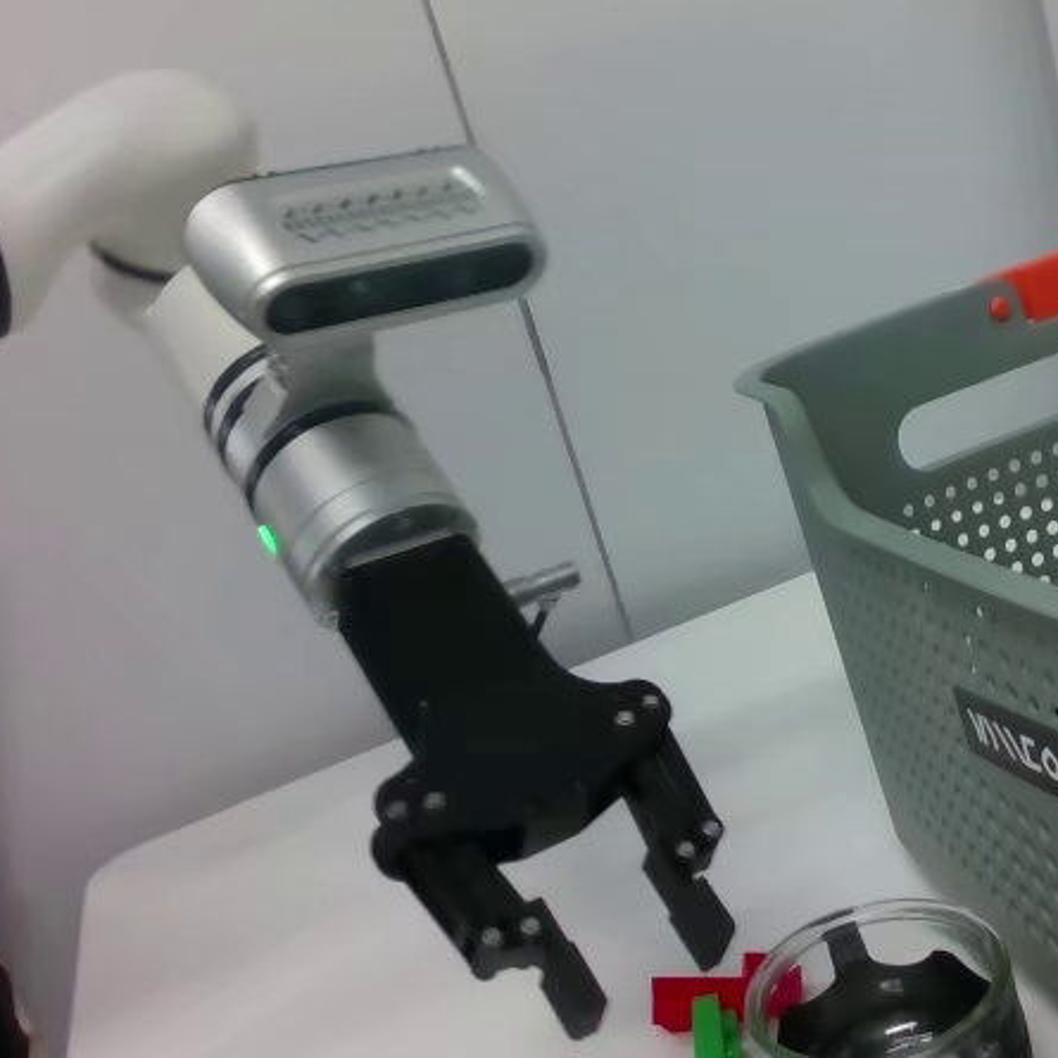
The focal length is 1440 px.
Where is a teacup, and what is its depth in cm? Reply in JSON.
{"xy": [885, 1018], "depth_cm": 43.1}
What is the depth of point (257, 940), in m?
0.646
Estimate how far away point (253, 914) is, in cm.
67.3
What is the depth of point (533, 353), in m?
0.856
